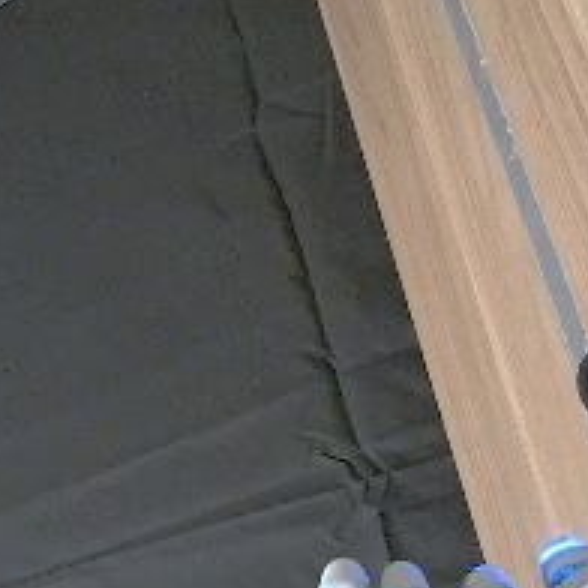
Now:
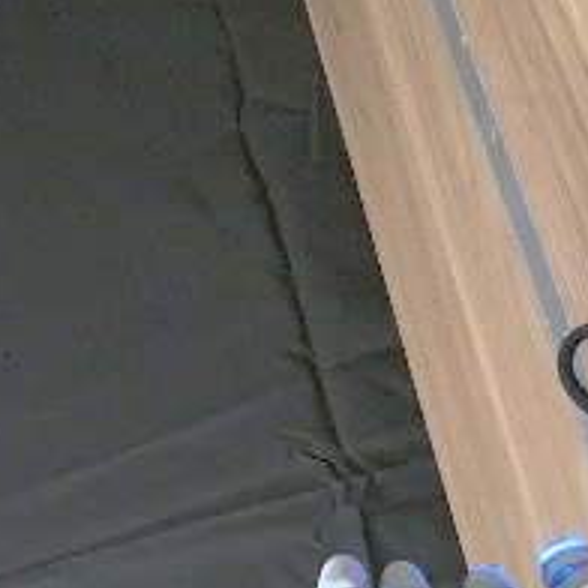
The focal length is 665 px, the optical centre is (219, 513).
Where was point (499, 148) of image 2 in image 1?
[518, 169]
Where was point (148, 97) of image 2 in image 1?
[164, 103]
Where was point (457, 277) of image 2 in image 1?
[476, 287]
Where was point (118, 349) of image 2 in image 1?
[138, 353]
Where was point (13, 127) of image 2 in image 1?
[31, 135]
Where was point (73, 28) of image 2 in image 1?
[88, 35]
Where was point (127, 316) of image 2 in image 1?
[146, 321]
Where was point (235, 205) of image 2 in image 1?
[252, 209]
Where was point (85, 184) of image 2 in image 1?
[103, 190]
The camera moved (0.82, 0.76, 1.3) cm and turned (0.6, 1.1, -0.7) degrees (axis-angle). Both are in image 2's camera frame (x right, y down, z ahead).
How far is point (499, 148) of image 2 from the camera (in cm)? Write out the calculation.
In image 1: (518, 169)
Lens distortion: small, but non-square pixels can throw off triangulation
Depth by eye ≈ 26.9 cm
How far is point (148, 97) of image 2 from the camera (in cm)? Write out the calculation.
In image 1: (164, 103)
Lens distortion: small, but non-square pixels can throw off triangulation
Depth by eye ≈ 78.5 cm
